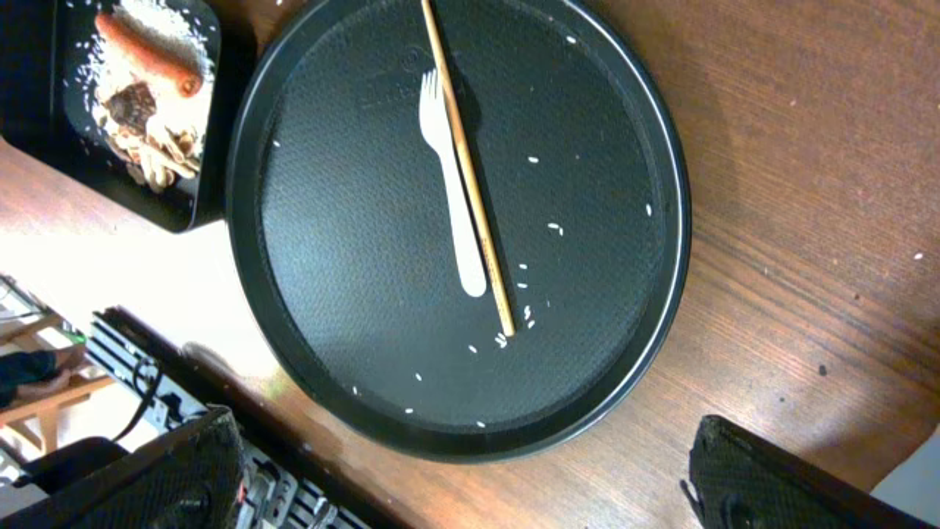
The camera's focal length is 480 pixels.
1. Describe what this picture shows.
A round black tray holding a white fork, a thin wooden stick and scattered white grains sits on a wooden table, with a dark container of food scraps at the upper left and dark gripper parts at the bottom edge.
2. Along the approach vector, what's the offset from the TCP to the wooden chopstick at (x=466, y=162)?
Something like 26.0 cm.
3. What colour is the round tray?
Black
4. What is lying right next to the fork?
A wooden chopstick
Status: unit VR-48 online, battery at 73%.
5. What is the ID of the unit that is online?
The unit's ID is VR-48.
